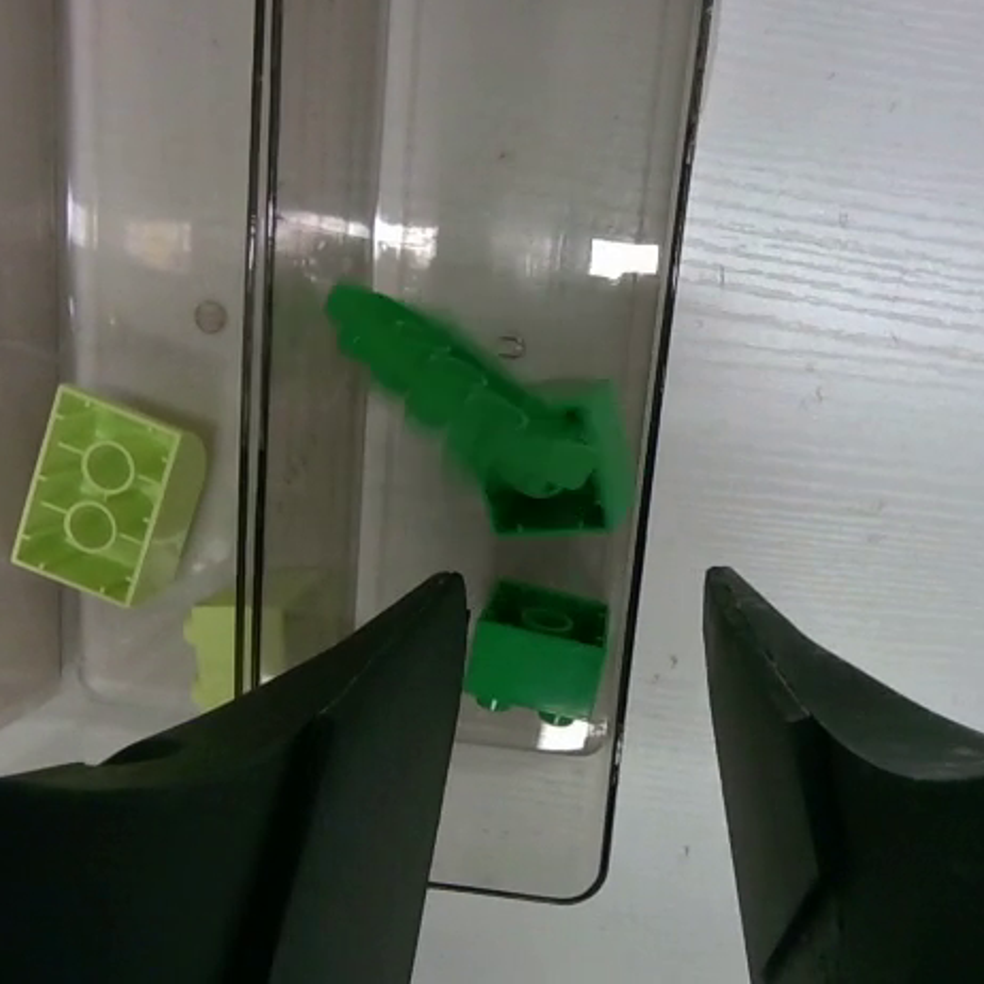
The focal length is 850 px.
Query: After a quarter turn clockwise of the image, which of the green lego near x=535, y=659 or the small green brick near x=120, y=473 lies closer to the left edge?
1) the green lego
2) the small green brick
Result: 1
Query: As the camera sees it, are both 'the gripper isn't right of the small green brick near x=120, y=473' and 'the small green brick near x=120, y=473 isn't left of the gripper' true?
1) yes
2) no
Result: 2
Query: To keep a tool well away from the green lego near x=535, y=659, on which side of the small green brick near x=120, y=473 should it wait, right or left in the image?
1) right
2) left
Result: 2
